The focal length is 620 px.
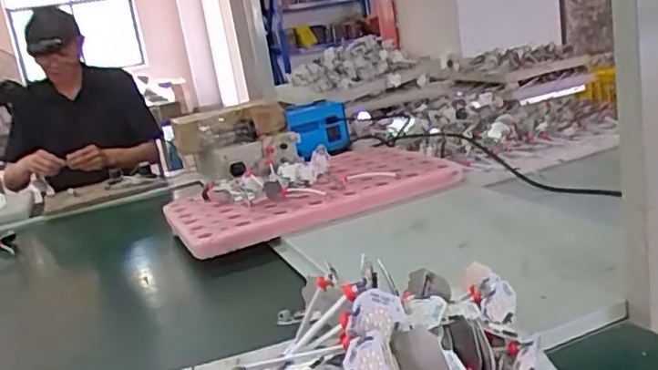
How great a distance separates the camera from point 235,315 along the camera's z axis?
1.140 metres

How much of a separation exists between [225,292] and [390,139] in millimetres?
707

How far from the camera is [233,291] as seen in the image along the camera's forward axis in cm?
110.0

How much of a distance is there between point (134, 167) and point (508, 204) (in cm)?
124.8

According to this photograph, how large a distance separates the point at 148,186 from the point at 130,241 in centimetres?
17.4

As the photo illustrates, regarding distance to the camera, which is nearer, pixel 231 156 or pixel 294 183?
pixel 294 183

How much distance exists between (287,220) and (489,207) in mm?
361

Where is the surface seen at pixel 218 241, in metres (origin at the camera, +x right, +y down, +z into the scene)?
(-0.196, 0.099, 1.098)

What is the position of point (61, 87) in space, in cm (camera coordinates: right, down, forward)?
(-90.7, -32.9, 210.8)

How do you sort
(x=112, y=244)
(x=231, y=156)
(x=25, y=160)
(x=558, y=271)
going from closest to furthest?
(x=558, y=271) < (x=231, y=156) < (x=112, y=244) < (x=25, y=160)

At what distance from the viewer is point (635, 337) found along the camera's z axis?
2.145 ft

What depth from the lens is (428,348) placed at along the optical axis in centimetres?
43.9

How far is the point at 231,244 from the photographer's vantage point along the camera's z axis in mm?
1104

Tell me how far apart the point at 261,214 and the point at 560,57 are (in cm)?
159.6

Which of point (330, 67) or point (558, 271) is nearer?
point (558, 271)

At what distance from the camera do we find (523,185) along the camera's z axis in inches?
49.59

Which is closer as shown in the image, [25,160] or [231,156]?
[231,156]

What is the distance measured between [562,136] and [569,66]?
98.5 cm

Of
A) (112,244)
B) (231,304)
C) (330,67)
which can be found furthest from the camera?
(330,67)

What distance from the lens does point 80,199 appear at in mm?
1835

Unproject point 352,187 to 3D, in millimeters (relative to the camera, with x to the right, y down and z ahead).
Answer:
(45, 4, 1206)

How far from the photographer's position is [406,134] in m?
1.662

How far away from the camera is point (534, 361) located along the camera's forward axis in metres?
0.527
